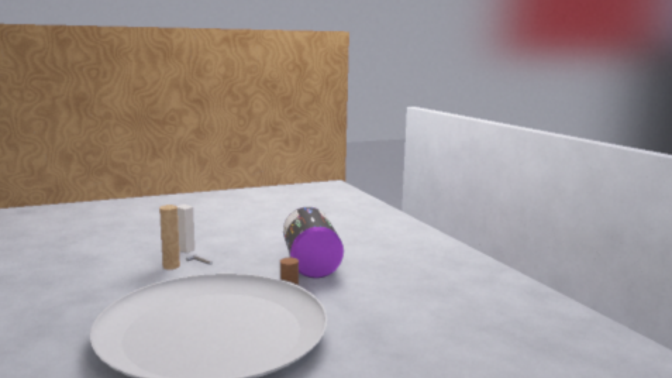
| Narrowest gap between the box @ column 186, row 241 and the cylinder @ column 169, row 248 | 4 cm |
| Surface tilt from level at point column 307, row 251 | 90 deg |
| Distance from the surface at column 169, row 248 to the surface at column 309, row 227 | 20 cm |
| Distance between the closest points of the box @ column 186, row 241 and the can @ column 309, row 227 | 14 cm |
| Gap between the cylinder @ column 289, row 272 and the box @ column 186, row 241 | 19 cm |
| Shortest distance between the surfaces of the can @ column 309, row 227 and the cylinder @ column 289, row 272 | 1 cm |
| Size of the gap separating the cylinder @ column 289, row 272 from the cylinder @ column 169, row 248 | 16 cm |
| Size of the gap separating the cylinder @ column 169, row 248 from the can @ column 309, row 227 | 15 cm |
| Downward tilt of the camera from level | 14 deg |
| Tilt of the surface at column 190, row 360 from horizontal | 0 deg |
